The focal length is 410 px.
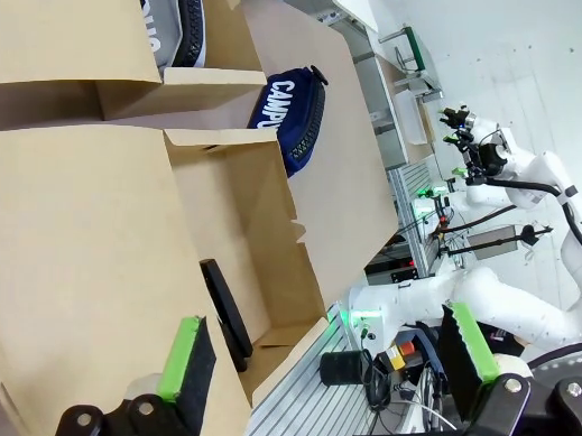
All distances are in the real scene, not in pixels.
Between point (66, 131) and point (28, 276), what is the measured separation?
87 millimetres

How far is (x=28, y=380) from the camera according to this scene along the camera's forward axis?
5.61 inches

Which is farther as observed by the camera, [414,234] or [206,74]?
[414,234]

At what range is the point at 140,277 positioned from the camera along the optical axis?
0.237 metres

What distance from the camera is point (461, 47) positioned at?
2809 millimetres

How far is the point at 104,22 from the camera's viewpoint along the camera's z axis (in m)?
0.256

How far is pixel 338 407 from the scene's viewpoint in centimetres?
91.1

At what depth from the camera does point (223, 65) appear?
48.9 cm

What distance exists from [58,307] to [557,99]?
3362 mm

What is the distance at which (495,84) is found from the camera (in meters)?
2.759

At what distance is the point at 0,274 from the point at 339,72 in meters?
0.971

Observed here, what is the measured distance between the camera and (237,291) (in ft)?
1.561

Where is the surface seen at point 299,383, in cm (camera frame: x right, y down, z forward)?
(1.7, 34.7, 80.5)

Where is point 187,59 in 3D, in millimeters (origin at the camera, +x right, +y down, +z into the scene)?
(-101, -153, 367)

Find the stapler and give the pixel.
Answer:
(227, 311)

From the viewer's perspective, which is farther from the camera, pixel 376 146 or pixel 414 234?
pixel 414 234

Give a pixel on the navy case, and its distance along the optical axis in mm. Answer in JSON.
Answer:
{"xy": [291, 114], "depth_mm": 614}

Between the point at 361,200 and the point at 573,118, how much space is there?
2.674m

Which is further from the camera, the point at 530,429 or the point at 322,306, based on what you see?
the point at 322,306
